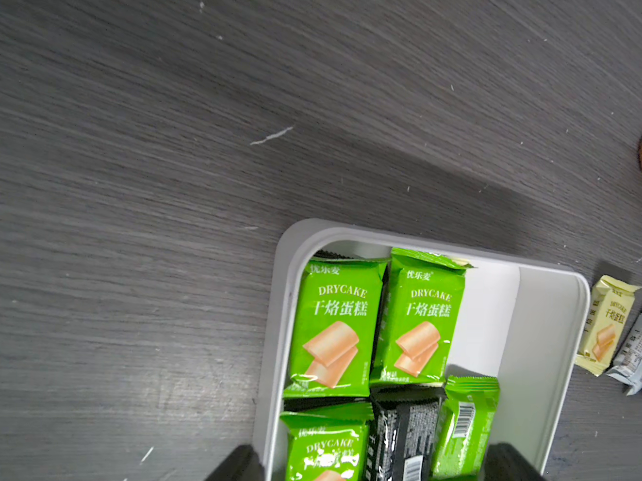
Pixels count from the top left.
Input: are the fingers sitting to the right of the pale yellow packet seen at [612, 294]? Reply YES or NO.
Output: NO.
Input: Measured directly from the gripper's fingertips, is the green cookie packet seen at [470, 405] more than 7 centimeters away? Reply YES or NO.
Output: YES.
Input: Taking the green cookie packet seen at [470, 405] as the starting point, is the pale yellow packet seen at [612, 294] up or down in the frame?
Output: Up.
